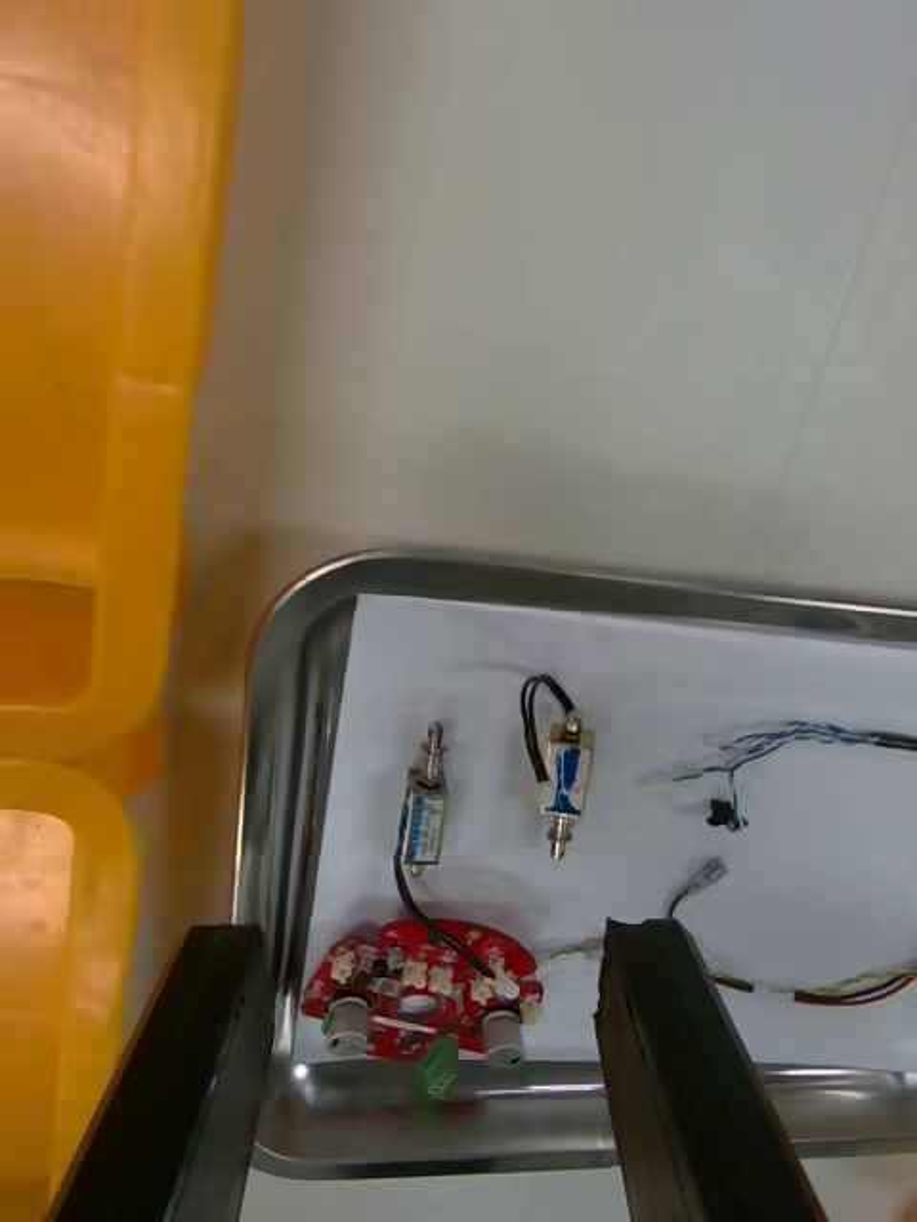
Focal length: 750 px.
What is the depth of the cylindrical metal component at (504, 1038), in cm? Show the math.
Actual span ≈ 1.5 cm
Edge pixels: (484, 1038), (522, 1038)
Span in the image = 522 - 484 = 38 px
Depth = focal length * actual span / span in the image = 750 * 1.5 / 38 = 29.6 cm
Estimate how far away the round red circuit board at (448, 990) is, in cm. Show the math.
Actual span ≈ 9.4 cm
Edge pixels: (304, 990), (541, 990)
Span in the image = 541 - 304 = 237 px
Depth = focal length * actual span / span in the image = 750 * 9.4 / 237 = 29.7 cm
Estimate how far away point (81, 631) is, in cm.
20.7
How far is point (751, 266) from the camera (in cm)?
23.1
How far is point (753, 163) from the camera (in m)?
0.221
